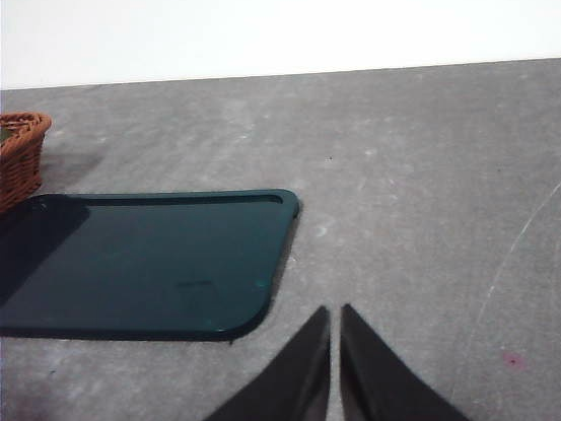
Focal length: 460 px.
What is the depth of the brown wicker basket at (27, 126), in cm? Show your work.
True size ≈ 8.6 cm
Edge pixels: (25, 113), (25, 197)
Size in pixels = 197 − 113 = 84 px
Distance from the camera = focal length × true size / size in pixels = 460 × 8.6 / 84 = 47.1 cm
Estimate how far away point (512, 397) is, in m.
0.226
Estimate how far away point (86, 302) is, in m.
0.307
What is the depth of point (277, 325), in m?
0.279
